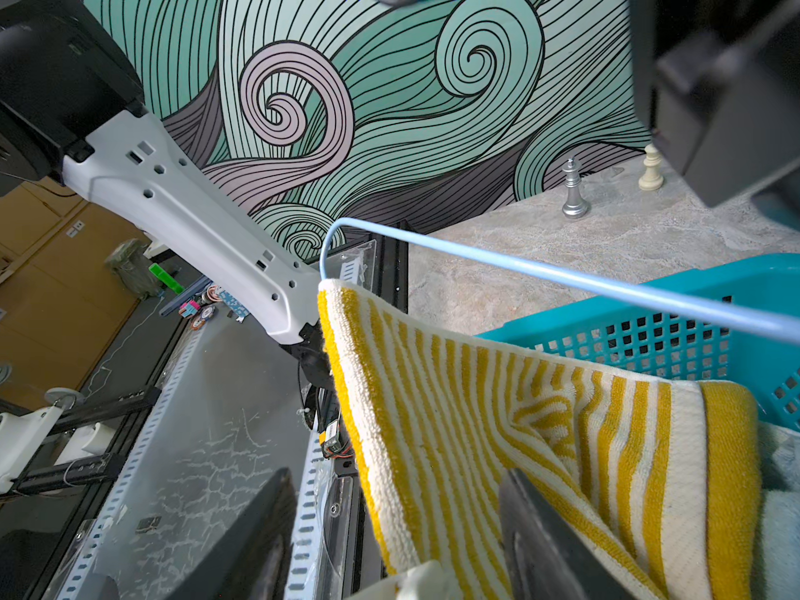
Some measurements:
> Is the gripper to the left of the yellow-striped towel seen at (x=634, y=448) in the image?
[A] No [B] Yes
[B] Yes
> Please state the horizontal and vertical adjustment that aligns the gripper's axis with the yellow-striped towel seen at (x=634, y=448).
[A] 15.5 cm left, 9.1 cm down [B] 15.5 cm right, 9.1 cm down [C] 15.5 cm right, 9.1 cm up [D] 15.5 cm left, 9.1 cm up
[B] 15.5 cm right, 9.1 cm down
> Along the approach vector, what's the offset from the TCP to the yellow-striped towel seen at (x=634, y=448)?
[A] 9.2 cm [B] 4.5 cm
[A] 9.2 cm
